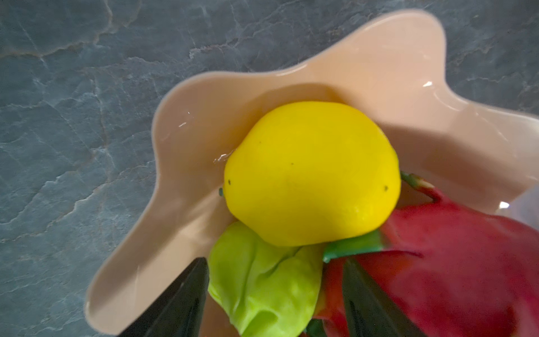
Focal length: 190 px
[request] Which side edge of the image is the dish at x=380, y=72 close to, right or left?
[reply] right
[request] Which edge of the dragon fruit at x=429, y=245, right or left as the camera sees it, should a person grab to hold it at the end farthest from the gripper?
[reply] right
